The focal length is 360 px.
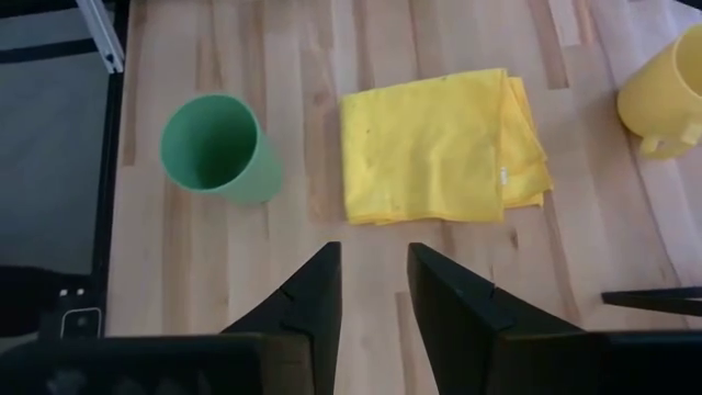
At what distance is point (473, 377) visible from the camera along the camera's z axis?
6.8cm

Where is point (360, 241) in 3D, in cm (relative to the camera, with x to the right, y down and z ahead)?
(1.2, 4.9, 38.8)

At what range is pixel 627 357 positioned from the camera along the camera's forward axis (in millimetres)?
37

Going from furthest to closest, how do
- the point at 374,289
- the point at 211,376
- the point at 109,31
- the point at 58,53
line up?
1. the point at 58,53
2. the point at 109,31
3. the point at 374,289
4. the point at 211,376

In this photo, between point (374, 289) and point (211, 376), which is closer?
point (211, 376)

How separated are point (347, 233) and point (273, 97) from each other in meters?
0.192

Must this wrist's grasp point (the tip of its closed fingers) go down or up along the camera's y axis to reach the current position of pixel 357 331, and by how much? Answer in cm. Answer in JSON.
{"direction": "down", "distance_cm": 12.1}

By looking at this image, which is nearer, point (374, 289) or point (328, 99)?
point (374, 289)

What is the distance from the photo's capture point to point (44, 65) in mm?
482

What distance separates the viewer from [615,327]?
0.345 metres

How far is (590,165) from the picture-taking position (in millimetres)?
383

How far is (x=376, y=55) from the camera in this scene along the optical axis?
17.27 inches

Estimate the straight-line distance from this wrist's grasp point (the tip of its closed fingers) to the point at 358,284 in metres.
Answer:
0.279

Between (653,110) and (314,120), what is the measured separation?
34.7cm

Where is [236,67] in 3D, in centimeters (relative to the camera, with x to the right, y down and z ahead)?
(-14.5, -16.5, 45.5)

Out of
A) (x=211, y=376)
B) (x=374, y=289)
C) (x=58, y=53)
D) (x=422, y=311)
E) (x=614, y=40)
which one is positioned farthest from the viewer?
(x=58, y=53)

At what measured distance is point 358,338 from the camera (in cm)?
36.5

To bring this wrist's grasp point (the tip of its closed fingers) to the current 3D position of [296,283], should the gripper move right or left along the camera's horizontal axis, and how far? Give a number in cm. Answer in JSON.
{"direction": "left", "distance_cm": 2.2}

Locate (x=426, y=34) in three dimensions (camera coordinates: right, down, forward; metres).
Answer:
(0.095, -0.200, 0.439)

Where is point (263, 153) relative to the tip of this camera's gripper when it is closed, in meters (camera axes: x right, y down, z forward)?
(-0.085, -0.056, 0.202)

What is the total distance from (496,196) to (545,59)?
18.7cm

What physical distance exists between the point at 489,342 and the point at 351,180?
331 millimetres

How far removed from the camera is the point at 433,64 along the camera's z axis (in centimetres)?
42.8

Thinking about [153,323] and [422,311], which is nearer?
[422,311]

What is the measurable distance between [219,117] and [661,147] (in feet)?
1.402

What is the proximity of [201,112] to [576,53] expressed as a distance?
0.421m

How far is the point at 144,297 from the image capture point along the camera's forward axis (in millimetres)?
397
